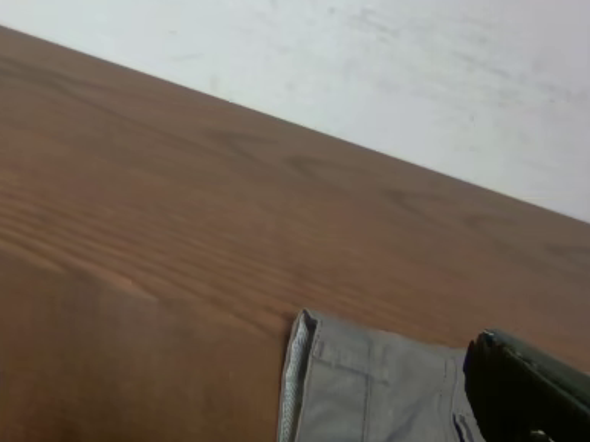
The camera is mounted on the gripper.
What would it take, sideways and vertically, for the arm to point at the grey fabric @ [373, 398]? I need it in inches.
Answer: right 3.4; down 7.1
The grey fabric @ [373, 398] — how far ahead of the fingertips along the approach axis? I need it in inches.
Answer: 5.7
